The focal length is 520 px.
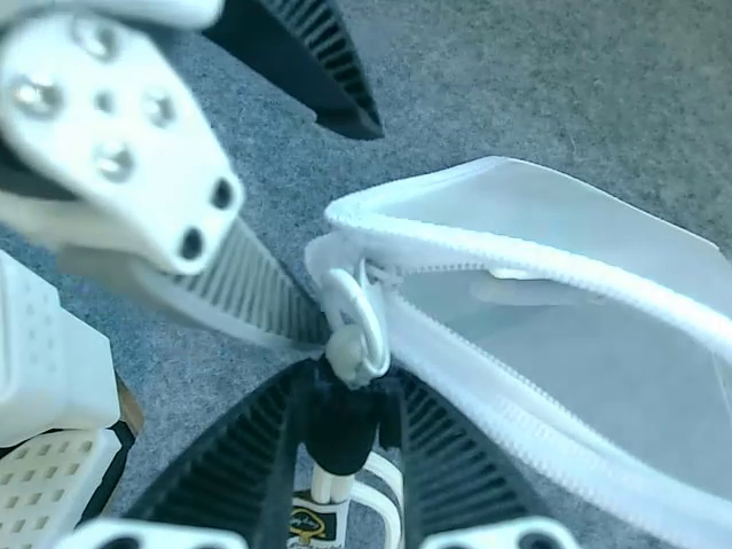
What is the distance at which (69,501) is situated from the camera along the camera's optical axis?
20.5 centimetres

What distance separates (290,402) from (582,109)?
0.949ft

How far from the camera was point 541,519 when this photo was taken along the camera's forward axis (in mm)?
79

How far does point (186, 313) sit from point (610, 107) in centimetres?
30.9

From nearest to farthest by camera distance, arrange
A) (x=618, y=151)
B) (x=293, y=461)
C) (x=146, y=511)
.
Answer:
1. (x=146, y=511)
2. (x=293, y=461)
3. (x=618, y=151)

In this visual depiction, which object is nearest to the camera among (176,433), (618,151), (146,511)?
(146,511)

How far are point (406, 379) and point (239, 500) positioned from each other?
4.5cm

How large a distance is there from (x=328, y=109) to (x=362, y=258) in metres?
0.05

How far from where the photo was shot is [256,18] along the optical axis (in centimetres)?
12.5

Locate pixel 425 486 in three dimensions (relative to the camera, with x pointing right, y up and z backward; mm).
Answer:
(10, -36, -87)

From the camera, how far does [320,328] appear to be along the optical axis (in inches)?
5.76

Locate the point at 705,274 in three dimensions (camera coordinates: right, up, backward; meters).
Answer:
(0.181, 0.000, -0.272)

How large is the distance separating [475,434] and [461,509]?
19 millimetres

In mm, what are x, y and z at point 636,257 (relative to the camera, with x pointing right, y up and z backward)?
(144, 9, -272)

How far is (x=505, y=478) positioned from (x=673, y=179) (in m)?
0.28

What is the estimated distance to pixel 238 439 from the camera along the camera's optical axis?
0.327ft

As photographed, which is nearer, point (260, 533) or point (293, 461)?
point (260, 533)

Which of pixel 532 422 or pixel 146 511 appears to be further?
pixel 532 422

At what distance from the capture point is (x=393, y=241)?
0.11 m

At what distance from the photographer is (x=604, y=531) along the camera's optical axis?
0.22 metres

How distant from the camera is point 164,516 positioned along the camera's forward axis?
7.9 centimetres

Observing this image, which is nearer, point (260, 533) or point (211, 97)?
point (260, 533)

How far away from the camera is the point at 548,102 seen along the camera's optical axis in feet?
1.06
